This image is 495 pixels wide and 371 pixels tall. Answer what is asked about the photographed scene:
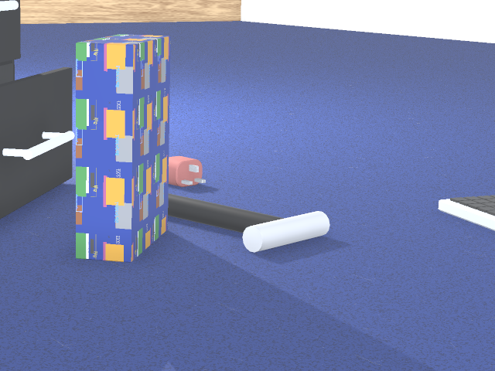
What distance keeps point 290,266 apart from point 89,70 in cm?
26.8

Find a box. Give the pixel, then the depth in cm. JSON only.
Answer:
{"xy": [121, 144], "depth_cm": 110.7}

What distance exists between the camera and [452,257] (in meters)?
1.182

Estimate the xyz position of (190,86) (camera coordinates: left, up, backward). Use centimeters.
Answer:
(13.2, 23.1, -271.5)

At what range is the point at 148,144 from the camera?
116.3 cm

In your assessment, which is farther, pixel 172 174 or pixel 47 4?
pixel 47 4

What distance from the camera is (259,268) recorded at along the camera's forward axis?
1119 millimetres

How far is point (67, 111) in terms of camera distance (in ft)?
4.849

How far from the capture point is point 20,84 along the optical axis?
1303 millimetres

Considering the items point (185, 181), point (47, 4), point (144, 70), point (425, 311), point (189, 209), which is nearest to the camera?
point (425, 311)

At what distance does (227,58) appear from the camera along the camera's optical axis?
3.516m

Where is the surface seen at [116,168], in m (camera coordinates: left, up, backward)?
(0.125, 0.016, -1.112)

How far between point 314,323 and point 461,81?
2.148m

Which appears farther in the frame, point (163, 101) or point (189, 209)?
point (189, 209)

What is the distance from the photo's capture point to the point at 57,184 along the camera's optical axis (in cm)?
145.4

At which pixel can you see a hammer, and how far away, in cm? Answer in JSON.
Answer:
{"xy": [240, 219], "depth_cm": 124.7}

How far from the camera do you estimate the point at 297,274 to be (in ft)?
3.613

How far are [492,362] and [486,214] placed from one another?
1.560 ft

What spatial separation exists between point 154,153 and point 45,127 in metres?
0.255
